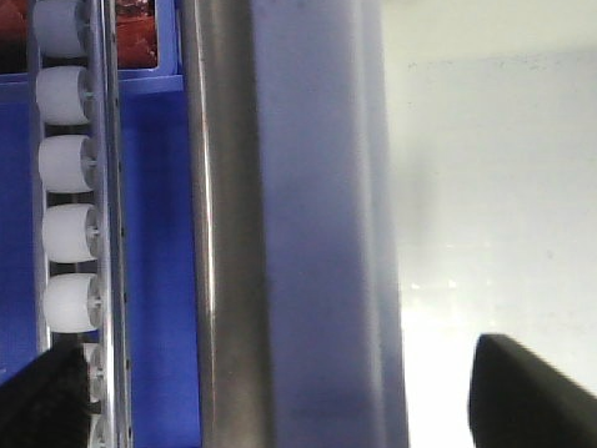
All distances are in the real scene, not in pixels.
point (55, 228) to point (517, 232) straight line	0.220 metres
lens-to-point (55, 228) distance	0.297 metres
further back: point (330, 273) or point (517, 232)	Point (517, 232)
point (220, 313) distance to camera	0.101 metres
